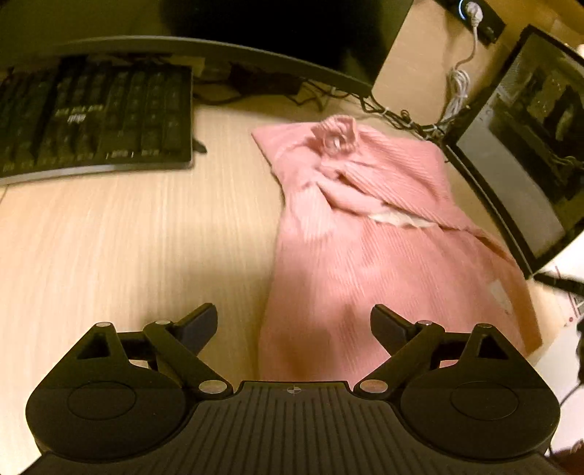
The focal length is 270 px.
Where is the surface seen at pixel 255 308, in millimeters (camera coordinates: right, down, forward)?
(-23, 38, 166)

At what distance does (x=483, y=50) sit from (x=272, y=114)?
526 mm

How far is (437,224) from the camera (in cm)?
27.7

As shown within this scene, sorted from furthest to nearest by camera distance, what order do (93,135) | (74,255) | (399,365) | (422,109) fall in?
1. (422,109)
2. (93,135)
3. (74,255)
4. (399,365)

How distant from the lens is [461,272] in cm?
26.4

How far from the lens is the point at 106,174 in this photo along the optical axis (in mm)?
178

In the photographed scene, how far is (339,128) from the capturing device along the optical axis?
0.718 feet

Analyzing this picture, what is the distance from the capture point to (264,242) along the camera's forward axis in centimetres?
19.9

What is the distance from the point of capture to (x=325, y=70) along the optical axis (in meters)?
0.225

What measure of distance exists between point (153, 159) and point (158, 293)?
0.369ft

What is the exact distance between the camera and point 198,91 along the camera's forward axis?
0.992ft

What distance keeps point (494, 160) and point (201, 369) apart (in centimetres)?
60.1

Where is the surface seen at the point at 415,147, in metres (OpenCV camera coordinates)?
(0.147, -0.120, 0.287)

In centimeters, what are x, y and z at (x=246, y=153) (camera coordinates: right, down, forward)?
(-4.7, -9.4, 26.0)

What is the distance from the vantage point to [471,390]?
50mm

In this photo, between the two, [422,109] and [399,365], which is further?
[422,109]

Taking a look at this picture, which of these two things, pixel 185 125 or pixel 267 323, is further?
pixel 185 125

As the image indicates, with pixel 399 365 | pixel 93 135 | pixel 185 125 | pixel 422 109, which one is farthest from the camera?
pixel 422 109

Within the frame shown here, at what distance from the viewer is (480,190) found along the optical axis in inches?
18.00

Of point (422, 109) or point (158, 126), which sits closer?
point (158, 126)

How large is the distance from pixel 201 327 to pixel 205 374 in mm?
47

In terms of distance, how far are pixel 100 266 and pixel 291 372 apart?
0.433ft

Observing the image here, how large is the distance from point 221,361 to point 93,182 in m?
0.166
